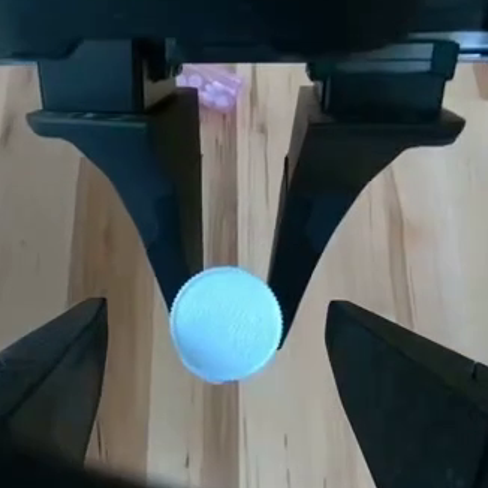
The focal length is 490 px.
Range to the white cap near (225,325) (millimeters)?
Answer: 108mm
